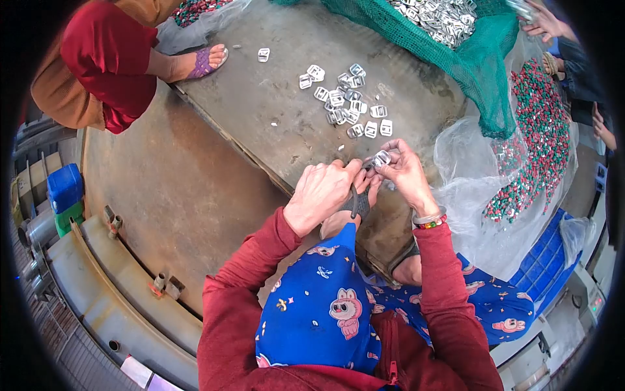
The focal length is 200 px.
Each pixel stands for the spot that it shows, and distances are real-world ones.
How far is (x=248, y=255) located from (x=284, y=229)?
7.2cm

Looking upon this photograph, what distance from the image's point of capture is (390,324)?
0.260 m

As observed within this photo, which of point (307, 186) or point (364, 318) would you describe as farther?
point (307, 186)

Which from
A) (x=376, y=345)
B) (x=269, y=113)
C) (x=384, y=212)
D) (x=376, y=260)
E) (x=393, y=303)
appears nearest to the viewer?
(x=376, y=345)

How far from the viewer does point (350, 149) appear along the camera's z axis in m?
0.460

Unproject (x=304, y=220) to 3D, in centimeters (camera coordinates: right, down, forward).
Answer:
(-1.8, 3.0, 28.0)

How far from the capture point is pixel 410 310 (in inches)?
14.55

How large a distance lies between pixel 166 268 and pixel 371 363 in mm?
1279

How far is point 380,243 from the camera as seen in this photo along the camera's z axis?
542 mm

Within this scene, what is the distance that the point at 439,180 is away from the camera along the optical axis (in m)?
0.452

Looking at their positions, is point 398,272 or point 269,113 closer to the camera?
point 269,113

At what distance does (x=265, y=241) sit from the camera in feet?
0.927

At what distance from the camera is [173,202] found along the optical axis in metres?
0.720

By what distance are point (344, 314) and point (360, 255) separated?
432mm

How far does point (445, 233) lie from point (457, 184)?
7.61 inches

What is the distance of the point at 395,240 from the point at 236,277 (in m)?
0.439

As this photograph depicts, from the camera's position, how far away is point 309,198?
0.285 metres

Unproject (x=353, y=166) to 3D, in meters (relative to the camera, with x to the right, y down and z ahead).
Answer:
(0.055, -0.050, 0.299)

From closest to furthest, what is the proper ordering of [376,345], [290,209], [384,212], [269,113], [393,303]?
[376,345], [290,209], [393,303], [269,113], [384,212]

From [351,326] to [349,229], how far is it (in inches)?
6.16

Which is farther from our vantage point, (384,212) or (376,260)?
(376,260)

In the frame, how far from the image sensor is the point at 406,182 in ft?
0.949

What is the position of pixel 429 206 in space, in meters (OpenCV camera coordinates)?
(0.176, 0.011, 0.278)
